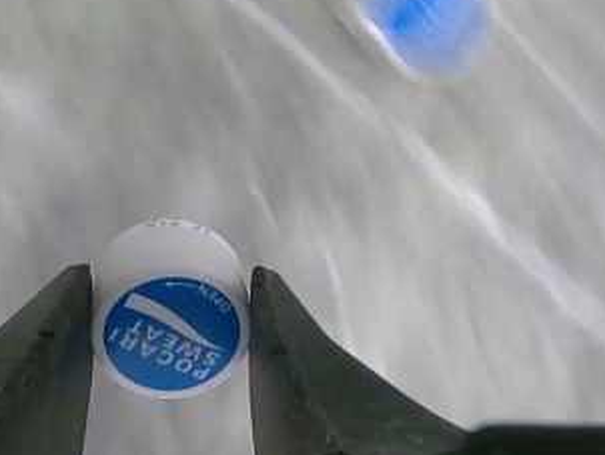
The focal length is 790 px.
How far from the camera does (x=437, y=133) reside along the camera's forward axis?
0.730ft

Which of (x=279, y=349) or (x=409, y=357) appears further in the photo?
(x=409, y=357)

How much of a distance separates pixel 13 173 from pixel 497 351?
162 mm

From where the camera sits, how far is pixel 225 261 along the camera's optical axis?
0.14 m

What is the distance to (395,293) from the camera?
24.1 cm

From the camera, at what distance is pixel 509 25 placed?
21.5 cm

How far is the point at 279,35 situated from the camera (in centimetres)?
19.6

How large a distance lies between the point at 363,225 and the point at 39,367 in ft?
0.46

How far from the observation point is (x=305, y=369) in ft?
0.31

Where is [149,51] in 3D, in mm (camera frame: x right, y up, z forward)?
(-37, 43, 187)

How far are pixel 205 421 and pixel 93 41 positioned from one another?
120 millimetres

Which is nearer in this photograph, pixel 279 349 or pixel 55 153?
pixel 279 349

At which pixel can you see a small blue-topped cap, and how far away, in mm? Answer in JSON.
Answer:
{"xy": [169, 335], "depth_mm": 133}

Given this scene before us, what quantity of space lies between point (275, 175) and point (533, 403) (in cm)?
13.0

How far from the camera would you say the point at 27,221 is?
19.5 cm

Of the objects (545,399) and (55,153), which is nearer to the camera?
(55,153)

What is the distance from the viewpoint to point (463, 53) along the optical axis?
8.45 inches

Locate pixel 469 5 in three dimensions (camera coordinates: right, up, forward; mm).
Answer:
(43, 58, 209)
